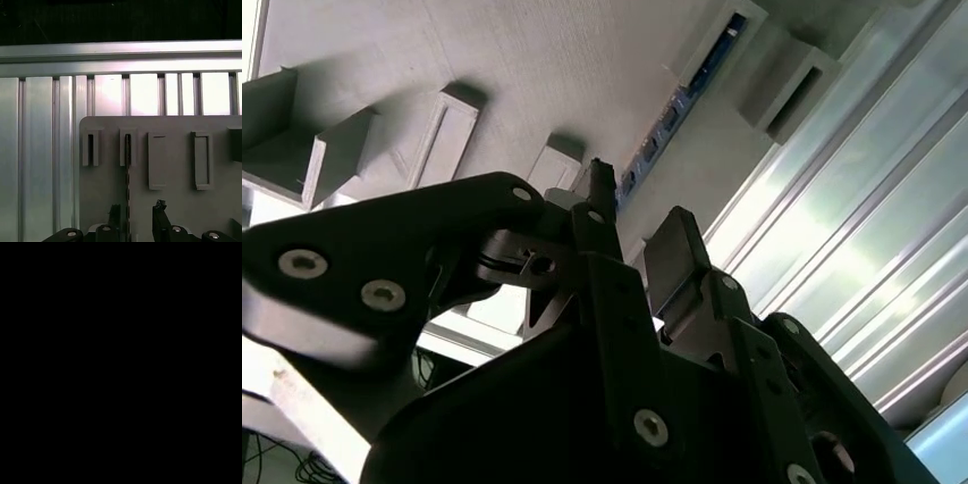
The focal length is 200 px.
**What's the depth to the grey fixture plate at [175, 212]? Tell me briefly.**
Roughly 21.0 centimeters.

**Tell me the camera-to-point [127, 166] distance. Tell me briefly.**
Approximately 20.0 centimeters.

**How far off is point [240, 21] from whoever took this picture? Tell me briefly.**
I'd say 102.2 centimeters.

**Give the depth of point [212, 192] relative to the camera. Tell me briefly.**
It's roughly 21.1 centimeters from the lens.

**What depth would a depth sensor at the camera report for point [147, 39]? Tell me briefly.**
102.1 centimeters, roughly.

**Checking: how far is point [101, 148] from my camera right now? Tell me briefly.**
21.0 centimeters from the camera.

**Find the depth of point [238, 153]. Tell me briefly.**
Somewhere near 19.9 centimeters.

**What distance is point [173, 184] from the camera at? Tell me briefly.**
It's roughly 21.2 centimeters from the lens.

